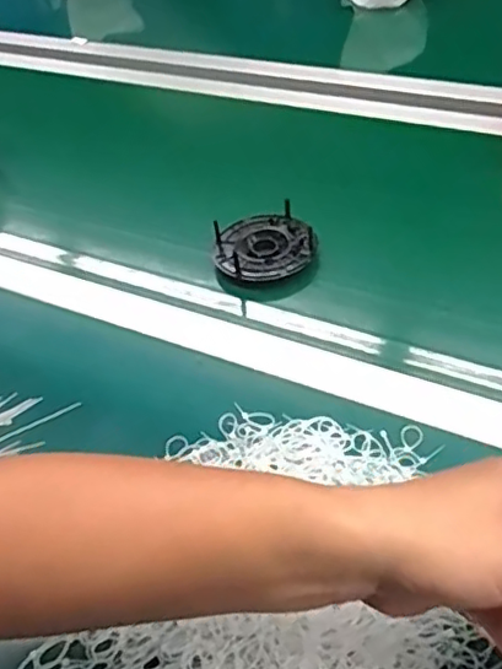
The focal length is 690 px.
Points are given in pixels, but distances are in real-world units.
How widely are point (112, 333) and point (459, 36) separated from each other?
35.56 inches

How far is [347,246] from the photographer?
3.165ft

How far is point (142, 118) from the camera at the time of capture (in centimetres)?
99.5

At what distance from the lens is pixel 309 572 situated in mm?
314

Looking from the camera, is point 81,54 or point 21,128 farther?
point 81,54

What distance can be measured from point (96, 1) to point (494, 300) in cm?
106.0

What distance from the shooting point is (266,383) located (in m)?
0.555

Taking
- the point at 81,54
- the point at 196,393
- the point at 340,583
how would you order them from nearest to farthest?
the point at 340,583 → the point at 196,393 → the point at 81,54

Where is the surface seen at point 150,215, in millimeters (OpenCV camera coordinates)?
(-145, -172, 986)

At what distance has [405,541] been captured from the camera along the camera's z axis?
0.987 ft

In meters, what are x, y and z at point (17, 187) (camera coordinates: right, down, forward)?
(-0.321, -0.203, 0.942)

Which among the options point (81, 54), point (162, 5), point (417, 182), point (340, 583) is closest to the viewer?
point (340, 583)

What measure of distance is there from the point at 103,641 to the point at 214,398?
193mm

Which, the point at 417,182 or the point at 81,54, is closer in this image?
the point at 417,182

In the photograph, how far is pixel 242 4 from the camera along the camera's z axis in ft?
4.694

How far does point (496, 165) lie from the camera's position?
823 millimetres

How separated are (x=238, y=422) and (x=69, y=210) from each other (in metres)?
0.551

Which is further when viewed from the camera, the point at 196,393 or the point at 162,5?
the point at 162,5

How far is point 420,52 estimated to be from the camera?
3.915ft

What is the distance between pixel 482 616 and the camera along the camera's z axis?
0.339m

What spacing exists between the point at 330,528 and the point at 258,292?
0.364 metres

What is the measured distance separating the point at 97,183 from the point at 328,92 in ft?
1.157

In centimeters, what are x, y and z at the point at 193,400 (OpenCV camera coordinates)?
(-4.6, 5.3, 55.1)
